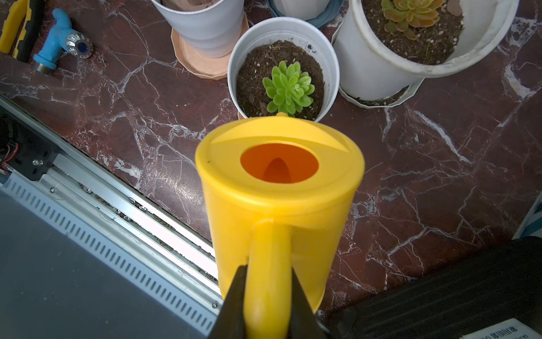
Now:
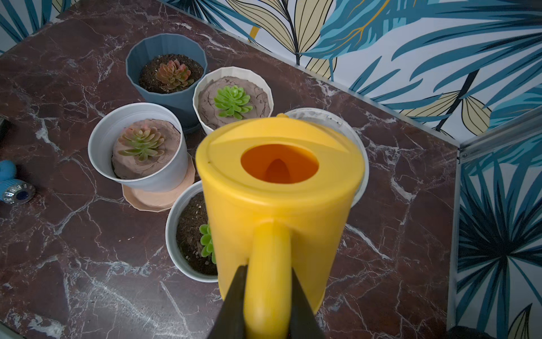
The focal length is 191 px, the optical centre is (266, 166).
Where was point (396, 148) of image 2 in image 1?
[532, 22]
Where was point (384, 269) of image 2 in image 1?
[458, 171]
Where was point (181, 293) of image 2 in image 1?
hidden
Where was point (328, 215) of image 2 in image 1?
moved
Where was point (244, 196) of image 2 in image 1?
moved
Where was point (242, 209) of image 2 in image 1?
moved
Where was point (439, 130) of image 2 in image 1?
out of view
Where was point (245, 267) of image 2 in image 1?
on the gripper
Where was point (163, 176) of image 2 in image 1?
[220, 18]
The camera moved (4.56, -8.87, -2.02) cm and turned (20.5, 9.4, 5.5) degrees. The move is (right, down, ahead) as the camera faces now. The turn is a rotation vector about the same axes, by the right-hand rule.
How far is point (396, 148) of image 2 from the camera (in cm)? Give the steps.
In image 1: (532, 22)
Lens distortion: small, but non-square pixels can throw off triangulation
Estimated depth ~ 48.7 cm
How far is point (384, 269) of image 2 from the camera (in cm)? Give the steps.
In image 1: (458, 171)
Lens distortion: small, but non-square pixels can throw off triangulation
Estimated depth ~ 38.4 cm
